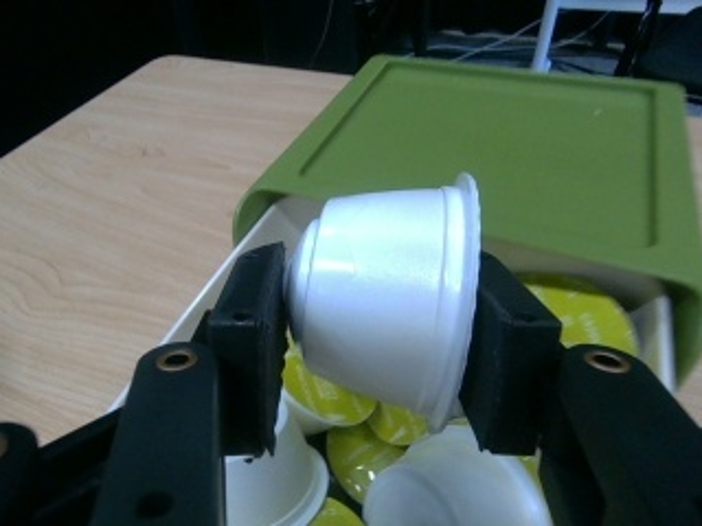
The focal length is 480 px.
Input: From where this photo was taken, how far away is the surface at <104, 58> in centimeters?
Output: 114.8
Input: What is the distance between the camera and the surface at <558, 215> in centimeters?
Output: 15.7
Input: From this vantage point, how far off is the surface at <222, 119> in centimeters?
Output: 47.0
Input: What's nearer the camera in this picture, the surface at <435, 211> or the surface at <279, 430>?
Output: surface at <435, 211>
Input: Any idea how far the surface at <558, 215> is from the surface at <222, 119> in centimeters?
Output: 39.1
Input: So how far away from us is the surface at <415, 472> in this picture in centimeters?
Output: 13.2
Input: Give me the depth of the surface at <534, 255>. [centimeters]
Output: 15.9
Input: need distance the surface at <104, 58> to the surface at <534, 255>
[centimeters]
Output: 130.5
